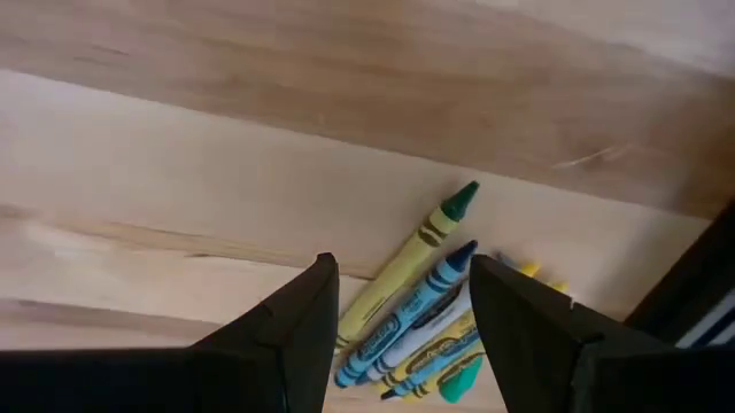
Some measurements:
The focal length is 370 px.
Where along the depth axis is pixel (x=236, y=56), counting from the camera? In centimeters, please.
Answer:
9.6
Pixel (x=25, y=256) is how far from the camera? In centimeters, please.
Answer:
13.1
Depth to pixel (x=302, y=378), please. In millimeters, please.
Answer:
68
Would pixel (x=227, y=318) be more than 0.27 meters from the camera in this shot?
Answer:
No
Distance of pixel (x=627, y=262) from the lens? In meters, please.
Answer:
0.140
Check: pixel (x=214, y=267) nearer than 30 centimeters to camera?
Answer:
Yes
